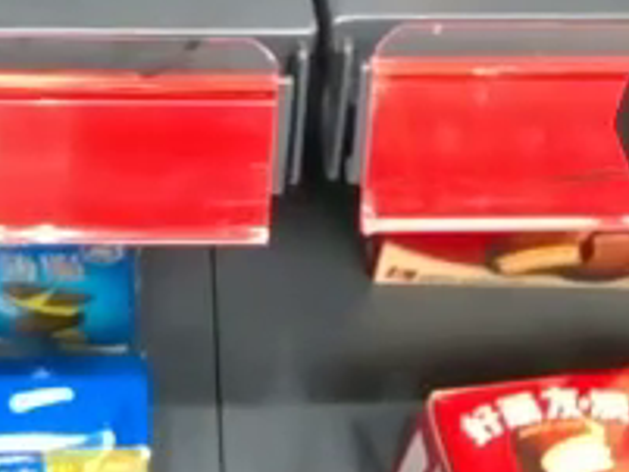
Between the point at (76,464) and the point at (474,67), the one that comes first in depth is the point at (474,67).
The camera depth at the point at (183,207) is 231 millimeters.
Seen from the camera, of the point at (618,329) and the point at (98,64) the further one is the point at (618,329).
A string stretched from the point at (111,89) to the point at (167,51) would measure 14 millimeters.
The depth of the point at (167,51) is 213 millimeters.
The distance separating the point at (183,207) and the point at (474,67) is roughly 70 millimeters.
